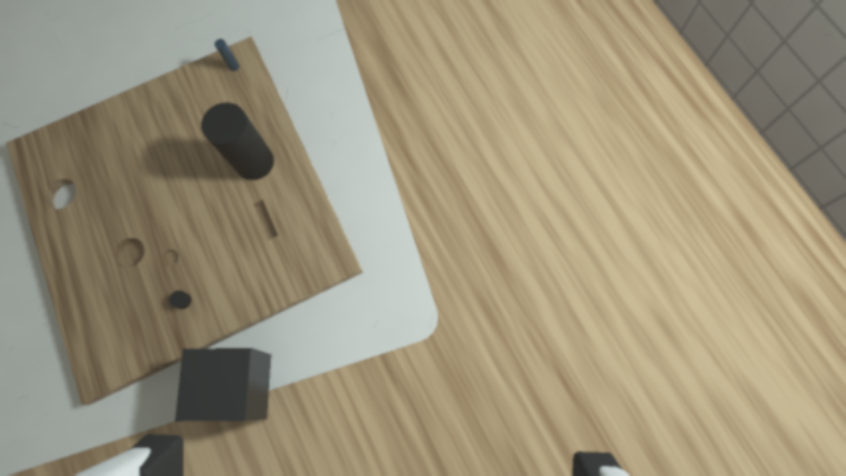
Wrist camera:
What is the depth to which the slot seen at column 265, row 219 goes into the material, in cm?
0.6 cm.
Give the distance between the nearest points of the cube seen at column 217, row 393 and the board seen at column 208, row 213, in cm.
0.5 cm.
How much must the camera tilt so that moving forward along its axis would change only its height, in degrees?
17 degrees.
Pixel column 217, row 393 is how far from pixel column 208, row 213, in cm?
12.0 cm.
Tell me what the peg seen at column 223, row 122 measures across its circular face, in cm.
2.6 cm.
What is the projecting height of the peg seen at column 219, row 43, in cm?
2.6 cm.
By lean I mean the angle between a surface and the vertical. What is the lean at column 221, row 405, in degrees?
90 degrees.
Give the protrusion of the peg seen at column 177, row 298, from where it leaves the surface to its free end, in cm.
0.7 cm.
